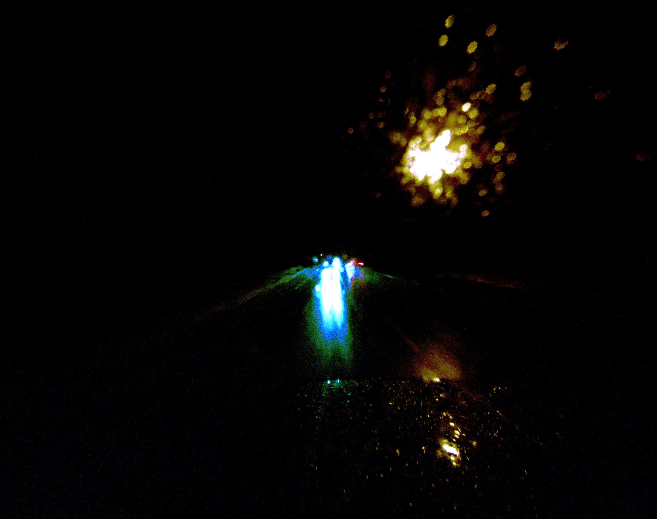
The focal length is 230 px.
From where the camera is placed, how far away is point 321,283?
16391mm

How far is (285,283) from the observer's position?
15705 mm

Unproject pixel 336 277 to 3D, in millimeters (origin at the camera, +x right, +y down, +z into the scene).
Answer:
(573, 1341, 20593)

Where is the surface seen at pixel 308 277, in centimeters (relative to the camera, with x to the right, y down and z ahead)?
(-186, 134, 2040)

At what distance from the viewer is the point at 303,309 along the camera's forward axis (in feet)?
26.5

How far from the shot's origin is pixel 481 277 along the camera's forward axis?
14306 millimetres

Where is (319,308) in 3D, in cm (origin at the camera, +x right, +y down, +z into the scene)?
(-36, 161, 806)

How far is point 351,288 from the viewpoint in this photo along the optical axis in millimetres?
12955

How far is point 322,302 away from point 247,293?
12.8 feet

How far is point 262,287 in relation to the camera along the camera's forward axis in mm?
12815

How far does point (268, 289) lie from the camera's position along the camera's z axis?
12475 mm

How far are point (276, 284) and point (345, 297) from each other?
613 cm

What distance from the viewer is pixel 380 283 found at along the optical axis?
572 inches

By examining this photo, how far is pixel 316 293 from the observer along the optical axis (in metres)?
11.4
